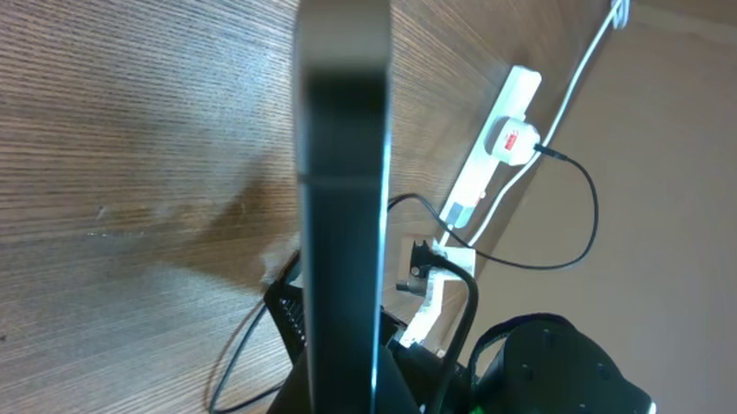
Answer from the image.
Operator: Looking at this photo, what's the depth of the spot at (102,405)? (Unit: cm)
Robot: About 25.1 centimeters
Operator: Who is nearer to the camera, the point at (344,171) or the point at (505,105)?
Robot: The point at (344,171)
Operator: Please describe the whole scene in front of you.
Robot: I'm looking at a brown, wood-grain surface beside a plain greyish-beige area, with a long dark part running down the middle of my view. On the right, a white plug or adapter sits on a white strip, with a white cable running alongside it. Black cables curve around the lower part of the view, near some dark equipment.
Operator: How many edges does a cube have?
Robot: Twelve edges
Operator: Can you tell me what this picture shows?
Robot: It shows a wood-grain surface with a white power strip and some black and white cables on it, partly blocked by a dark, blurry upright part close to my camera.
Operator: The spot at (680,10) further away than the spot at (475,101)? Return a boolean.
Robot: True
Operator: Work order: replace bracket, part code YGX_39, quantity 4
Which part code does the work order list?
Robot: The work order lists part code YGX_39.
Operator: Is it the spot at (31,98) or the spot at (736,295) that's farther from the camera?
Robot: The spot at (736,295)
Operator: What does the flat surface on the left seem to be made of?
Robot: It seems to be made of wood, or something with a wood-look finish.
